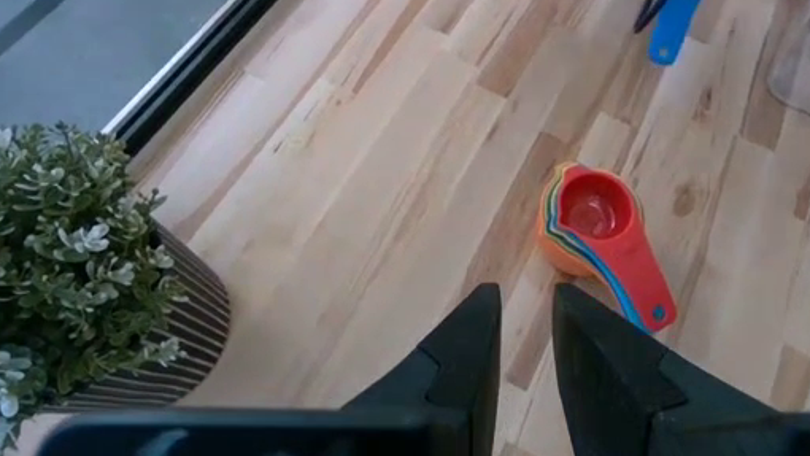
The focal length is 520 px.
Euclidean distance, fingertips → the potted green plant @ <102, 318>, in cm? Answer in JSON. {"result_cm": 25}
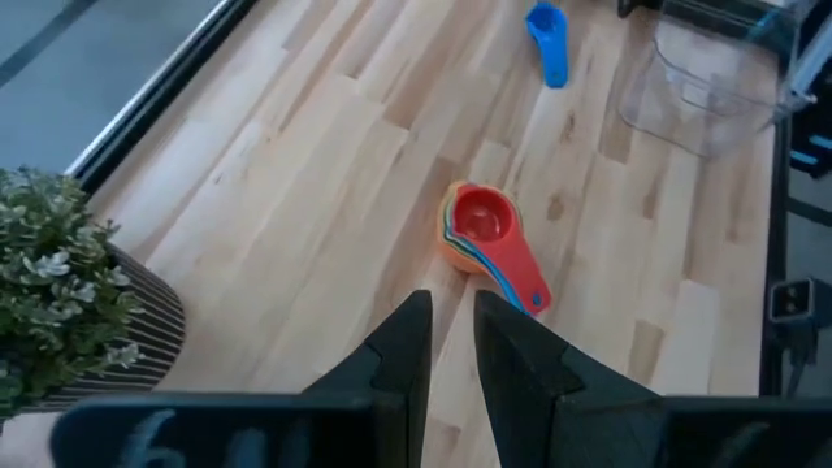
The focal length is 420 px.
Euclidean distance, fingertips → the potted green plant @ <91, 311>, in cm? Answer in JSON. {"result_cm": 26}
